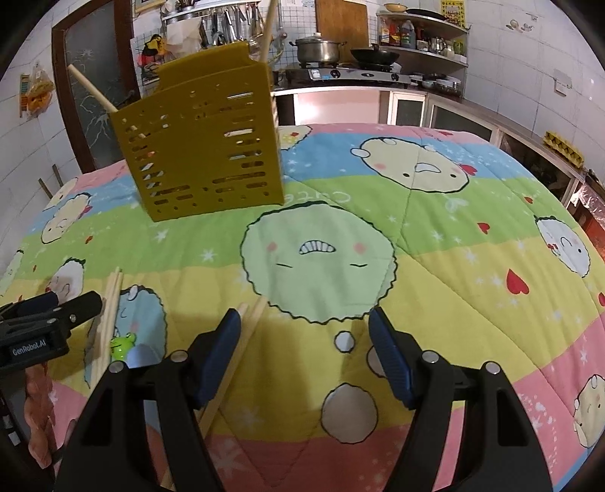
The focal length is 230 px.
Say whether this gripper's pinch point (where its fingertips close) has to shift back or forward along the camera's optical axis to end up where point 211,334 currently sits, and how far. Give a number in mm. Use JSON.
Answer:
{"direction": "back", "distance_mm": 38}

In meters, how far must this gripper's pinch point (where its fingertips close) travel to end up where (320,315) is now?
0.011

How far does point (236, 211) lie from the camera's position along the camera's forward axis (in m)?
0.210

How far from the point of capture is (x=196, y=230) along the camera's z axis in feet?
0.639

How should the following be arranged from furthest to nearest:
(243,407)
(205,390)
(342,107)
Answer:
(342,107)
(243,407)
(205,390)

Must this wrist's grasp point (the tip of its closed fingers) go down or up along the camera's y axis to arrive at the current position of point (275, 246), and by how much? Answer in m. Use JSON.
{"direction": "up", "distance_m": 0.038}

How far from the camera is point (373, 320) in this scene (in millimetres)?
112

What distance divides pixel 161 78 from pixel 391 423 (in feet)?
1.148

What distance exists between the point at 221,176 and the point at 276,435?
19.9 cm

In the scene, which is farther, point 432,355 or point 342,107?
point 342,107

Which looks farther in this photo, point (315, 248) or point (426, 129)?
point (426, 129)

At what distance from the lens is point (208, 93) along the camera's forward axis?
140 millimetres

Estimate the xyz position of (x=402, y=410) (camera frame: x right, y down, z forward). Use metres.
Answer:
(0.050, 0.082, 0.090)

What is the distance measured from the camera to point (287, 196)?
0.222 m

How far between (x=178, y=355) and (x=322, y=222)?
14.6 centimetres

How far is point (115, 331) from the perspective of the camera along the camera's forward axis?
4.93 inches

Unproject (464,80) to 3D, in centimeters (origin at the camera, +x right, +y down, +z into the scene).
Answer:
(127.9, -133.1, 113.5)

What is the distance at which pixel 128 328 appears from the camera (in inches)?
5.03

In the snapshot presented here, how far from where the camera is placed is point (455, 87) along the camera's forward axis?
3.785 feet

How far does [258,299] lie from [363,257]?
7.7 centimetres

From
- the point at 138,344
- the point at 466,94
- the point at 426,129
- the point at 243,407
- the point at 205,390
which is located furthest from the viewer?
the point at 466,94

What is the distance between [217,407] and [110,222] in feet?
0.861

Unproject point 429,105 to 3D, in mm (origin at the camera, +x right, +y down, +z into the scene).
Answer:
(801, -910, 1117)

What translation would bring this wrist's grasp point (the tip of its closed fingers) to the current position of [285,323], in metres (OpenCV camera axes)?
(-0.012, 0.007, 0.002)

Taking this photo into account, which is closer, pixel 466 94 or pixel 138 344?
pixel 138 344

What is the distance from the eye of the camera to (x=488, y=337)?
0.106 meters

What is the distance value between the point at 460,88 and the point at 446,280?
1.982 meters
